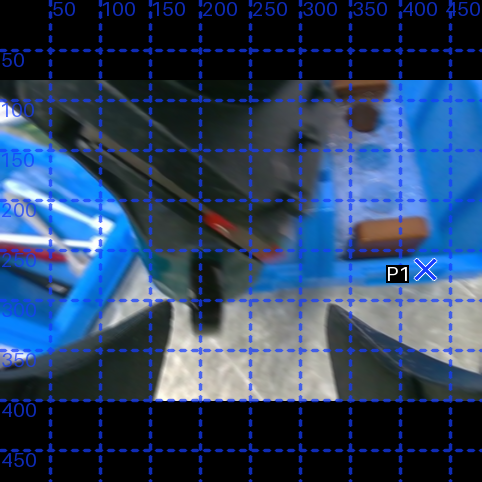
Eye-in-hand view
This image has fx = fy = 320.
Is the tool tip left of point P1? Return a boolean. true
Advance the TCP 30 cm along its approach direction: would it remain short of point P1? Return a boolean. false
